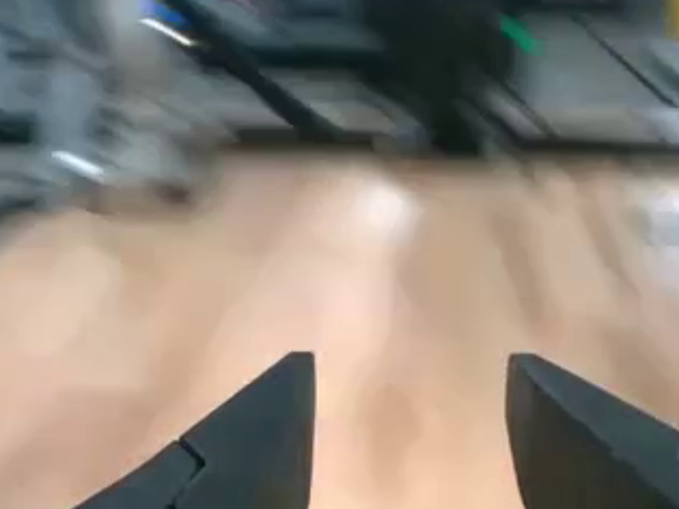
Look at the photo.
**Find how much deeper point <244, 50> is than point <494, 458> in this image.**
37.5 centimetres

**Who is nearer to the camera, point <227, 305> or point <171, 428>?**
Point <171, 428>

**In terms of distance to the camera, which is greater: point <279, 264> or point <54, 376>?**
Point <279, 264>

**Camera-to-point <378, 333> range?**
43.2 centimetres

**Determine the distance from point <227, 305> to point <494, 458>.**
21.1 centimetres

